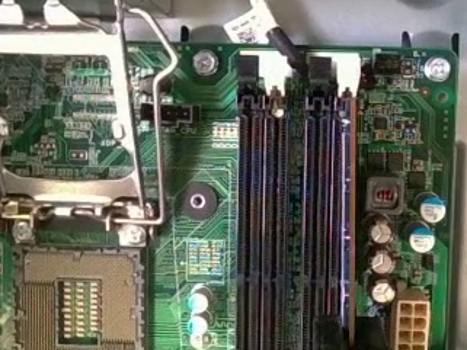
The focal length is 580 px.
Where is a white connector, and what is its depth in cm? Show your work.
Position in the image: (408, 328)
Opposite edges: (390, 325), (429, 327)
Span in pixels = √((429 - 390)² + (327 - 325)²) = 39 px
Actual span ≈ 1.2 cm
Distance = focal length × actual span / span in pixels = 580 × 1.2 / 39 = 17.8 cm
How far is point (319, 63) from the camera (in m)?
0.162
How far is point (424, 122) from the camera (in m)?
0.181
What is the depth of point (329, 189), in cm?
17.1
